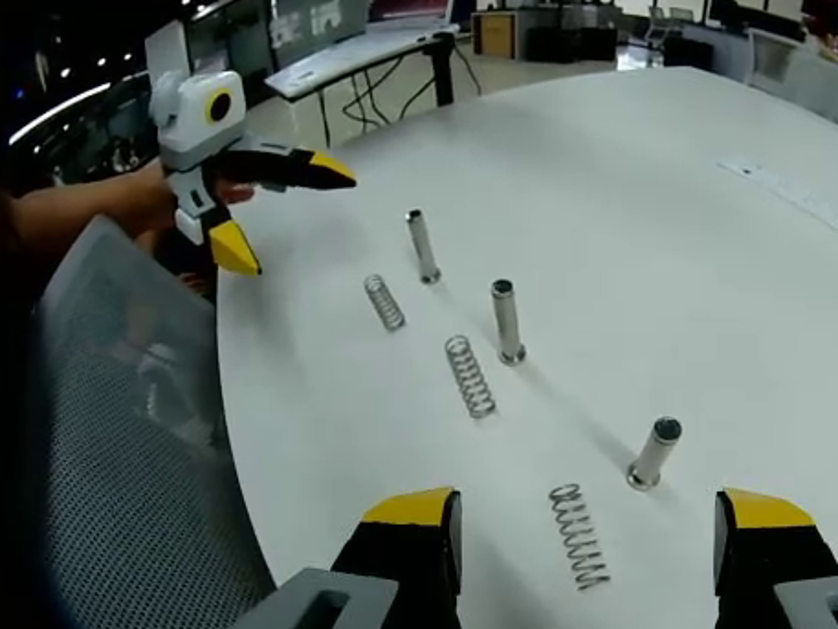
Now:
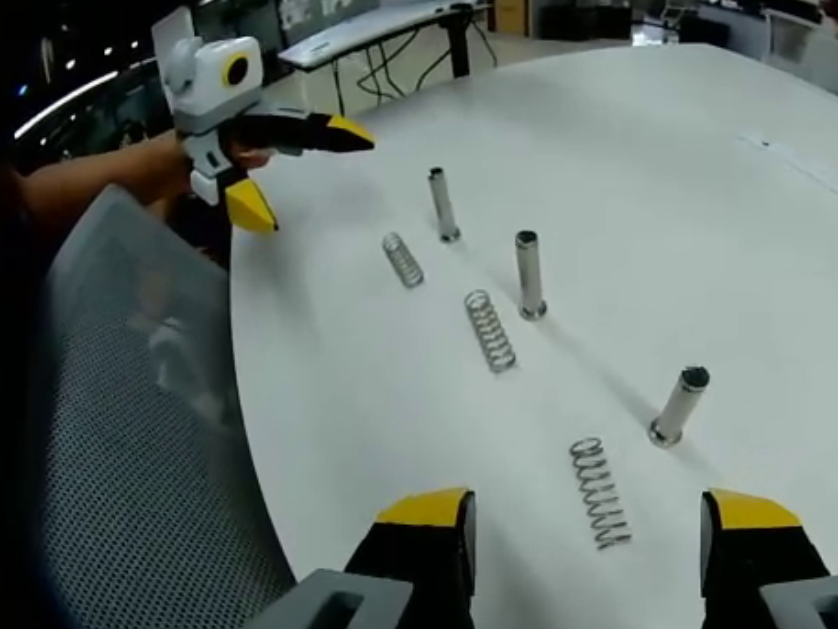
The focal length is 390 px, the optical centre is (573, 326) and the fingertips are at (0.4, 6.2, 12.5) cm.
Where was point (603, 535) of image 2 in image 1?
[584, 577]
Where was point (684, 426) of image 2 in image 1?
[661, 470]
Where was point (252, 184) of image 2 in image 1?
[235, 226]
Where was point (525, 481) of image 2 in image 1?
[507, 523]
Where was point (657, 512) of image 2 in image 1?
[636, 553]
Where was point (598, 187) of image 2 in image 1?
[578, 223]
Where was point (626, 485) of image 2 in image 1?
[604, 528]
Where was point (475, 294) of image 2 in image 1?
[455, 339]
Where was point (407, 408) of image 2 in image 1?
[391, 451]
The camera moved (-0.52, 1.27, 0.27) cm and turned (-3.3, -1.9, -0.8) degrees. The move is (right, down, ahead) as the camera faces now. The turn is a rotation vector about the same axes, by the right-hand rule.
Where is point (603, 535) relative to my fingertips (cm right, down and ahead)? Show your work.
Same point in image 1: (584, 577)
Lens distortion: too large to triangulate
Depth by eye: about 15.4 cm
Right of the camera: about 1.3 cm
Down from the camera: about 9.2 cm
From the fingertips = (right, down, depth) - fingertips = (1.3, 9.2, 15.4) - (0.4, 6.2, 12.5) = (0.9, 3.0, 2.9) cm
Is that point where the fingertips would close? no
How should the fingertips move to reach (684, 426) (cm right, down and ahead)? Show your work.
Same point in image 1: (661, 470)
Lens distortion: too large to triangulate
Depth by eye: about 18.8 cm
Right of the camera: about 5.6 cm
Down from the camera: about 5.1 cm
From the fingertips = (right, down, depth) - fingertips = (5.6, 5.1, 18.8) - (0.4, 6.2, 12.5) = (5.2, -1.1, 6.3) cm
Is that point where the fingertips would close? no
